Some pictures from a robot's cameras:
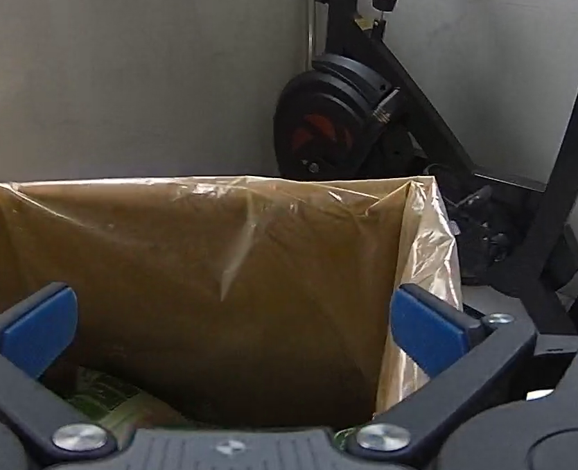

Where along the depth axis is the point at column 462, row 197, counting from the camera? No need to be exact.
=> 79 centimeters
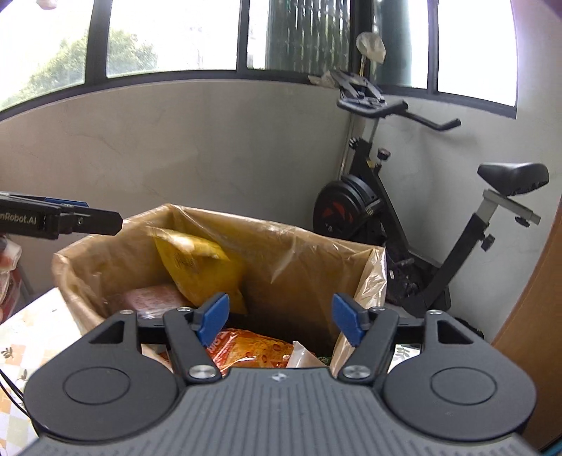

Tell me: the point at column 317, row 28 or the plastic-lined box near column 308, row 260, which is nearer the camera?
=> The plastic-lined box near column 308, row 260
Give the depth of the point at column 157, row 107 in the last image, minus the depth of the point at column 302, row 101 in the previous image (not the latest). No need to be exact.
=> -29 centimeters
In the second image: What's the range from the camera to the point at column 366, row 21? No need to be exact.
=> 119 centimeters
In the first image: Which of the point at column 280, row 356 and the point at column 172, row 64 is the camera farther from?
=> The point at column 172, row 64
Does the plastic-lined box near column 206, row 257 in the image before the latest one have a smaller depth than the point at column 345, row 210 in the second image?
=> Yep
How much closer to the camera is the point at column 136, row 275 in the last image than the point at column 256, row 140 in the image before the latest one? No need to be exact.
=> 117 centimeters
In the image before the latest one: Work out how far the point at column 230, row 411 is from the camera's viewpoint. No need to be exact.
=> 33 centimeters
